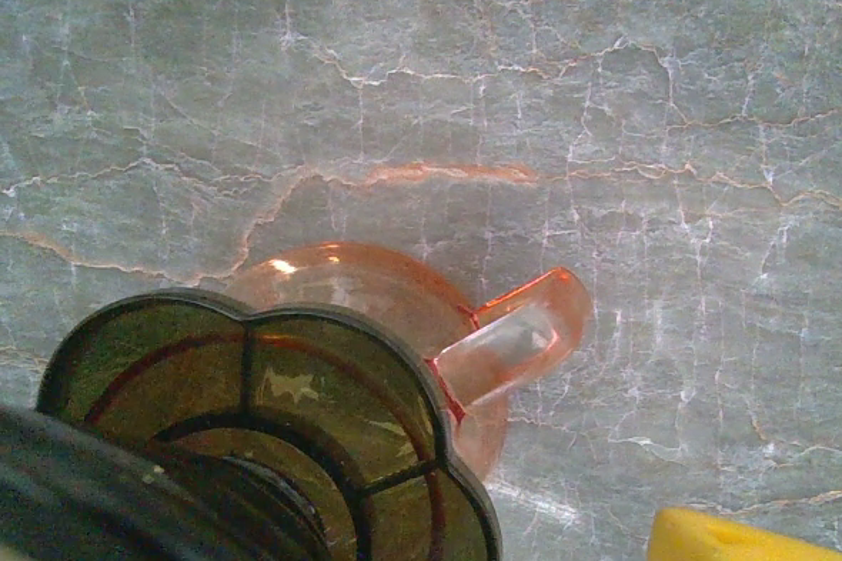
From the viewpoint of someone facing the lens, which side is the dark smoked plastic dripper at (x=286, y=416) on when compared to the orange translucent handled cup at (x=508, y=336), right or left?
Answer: right
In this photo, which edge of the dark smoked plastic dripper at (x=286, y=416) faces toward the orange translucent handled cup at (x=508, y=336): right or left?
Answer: right
